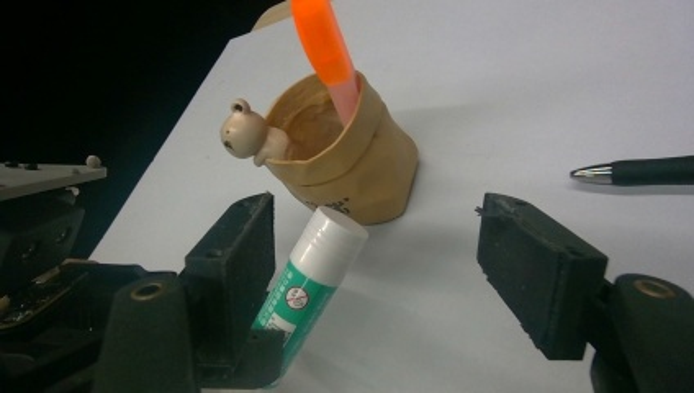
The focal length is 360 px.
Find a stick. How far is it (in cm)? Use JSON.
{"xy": [316, 277], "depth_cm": 14.5}
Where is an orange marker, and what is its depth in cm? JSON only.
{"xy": [328, 49], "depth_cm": 15.7}
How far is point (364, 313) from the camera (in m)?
0.204
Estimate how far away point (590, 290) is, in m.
0.068
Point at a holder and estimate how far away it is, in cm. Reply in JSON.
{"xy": [352, 164], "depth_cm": 18.1}
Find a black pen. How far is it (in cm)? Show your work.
Position in the image: (639, 172)
Endpoints: (631, 159), (632, 185)
Size in pixels = sqrt((632 - 631)**2 + (185 - 159)**2) = 26 px
Actual size ~ 1.1 cm
Distance = focal length * actual size / size in pixels = 360 * 1.1 / 26 = 15.2 cm
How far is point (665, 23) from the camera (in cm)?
18.5
